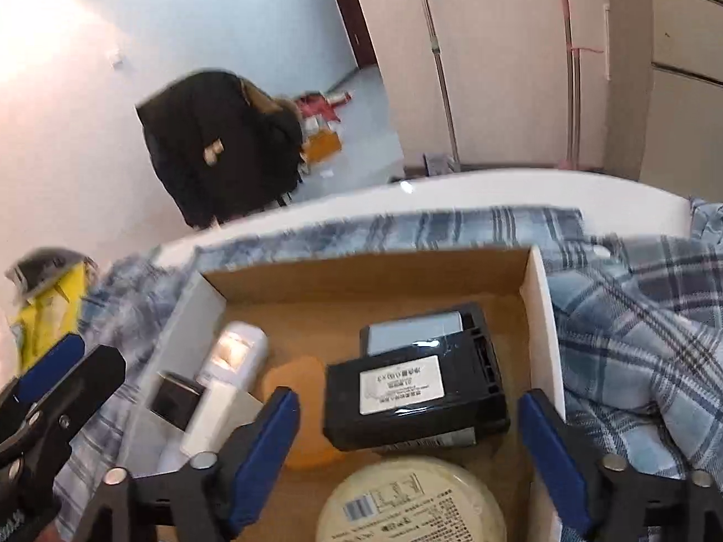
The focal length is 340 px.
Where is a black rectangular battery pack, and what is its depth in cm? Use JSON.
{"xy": [415, 399], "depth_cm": 12.0}
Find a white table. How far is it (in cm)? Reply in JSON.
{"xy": [463, 188], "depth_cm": 28.8}
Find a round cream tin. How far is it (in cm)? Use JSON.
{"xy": [410, 541], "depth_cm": 9.7}
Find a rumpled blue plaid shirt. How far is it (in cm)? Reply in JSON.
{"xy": [684, 352], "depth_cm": 12.8}
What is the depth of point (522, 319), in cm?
18.6
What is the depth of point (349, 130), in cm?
224.8
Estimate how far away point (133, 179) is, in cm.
128.0
